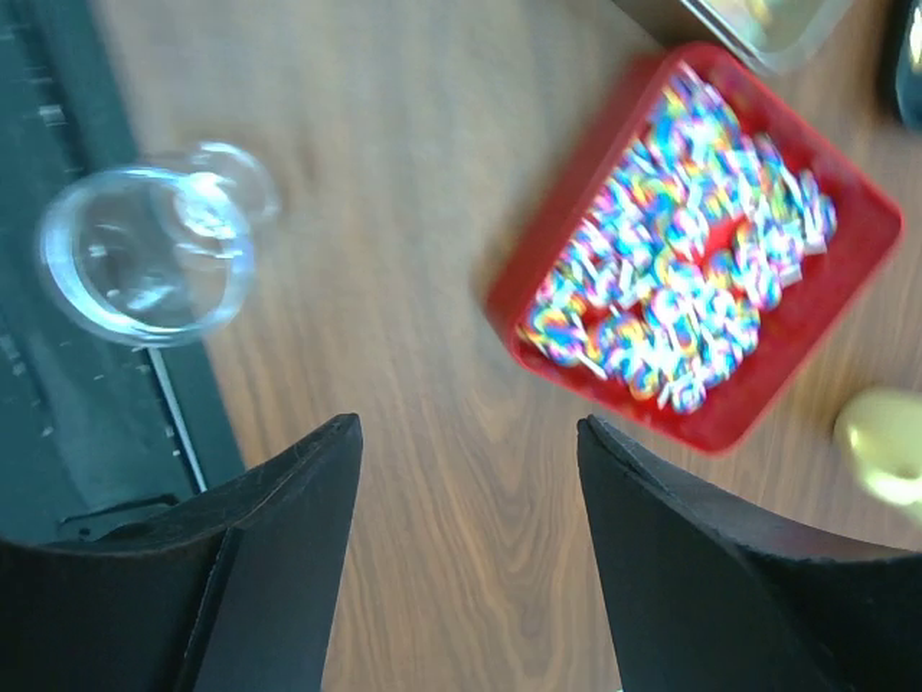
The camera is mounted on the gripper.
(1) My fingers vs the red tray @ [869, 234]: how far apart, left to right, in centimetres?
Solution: right: 24.5 centimetres
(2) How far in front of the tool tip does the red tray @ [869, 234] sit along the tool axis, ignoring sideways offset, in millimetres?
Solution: 196 millimetres
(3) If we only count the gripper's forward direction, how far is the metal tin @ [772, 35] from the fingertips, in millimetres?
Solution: 235 millimetres
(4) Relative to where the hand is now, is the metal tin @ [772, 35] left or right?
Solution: right
